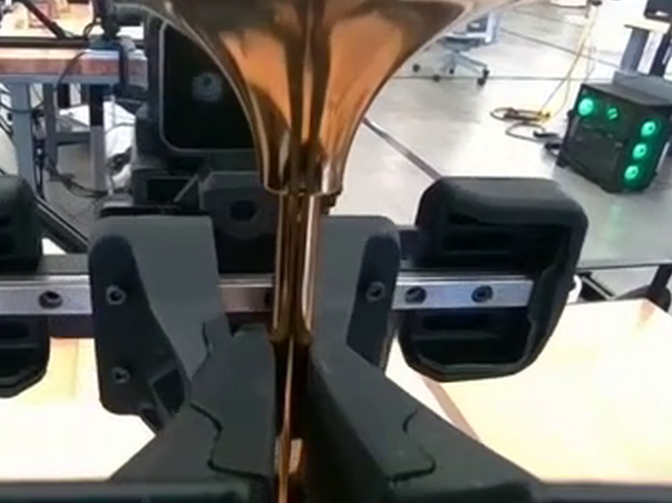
Q: farther from camera: the spot at pixel (605, 354) than the spot at pixel (35, 299)?
A: Yes.
Q: What is the true 3D distance from the spot at pixel (265, 280) to the spot at pixel (295, 264)? Report lengths in inches. A rough figure will do.
A: 3
Q: camera-to-spot at pixel (533, 438) minus camera-to-spot at pixel (104, 362)? Report lengths in inches. A rough figure will do.
A: 7
Q: Say which is more distant from the camera: the spot at pixel (265, 280) or the spot at pixel (642, 134).
A: spot at pixel (642, 134)
Q: i need the depth for the spot at pixel (295, 264)
Report lengths in inches. A rough figure will do.
A: 4
Q: What is the true 3D distance from the spot at pixel (35, 299) to the spot at pixel (642, 134)? Report lengths in inches. A rough figure will do.
A: 143
Q: From the spot at pixel (533, 438), how far is the spot at pixel (605, 354)? Report lengths in inches. A rough figure will do.
A: 4
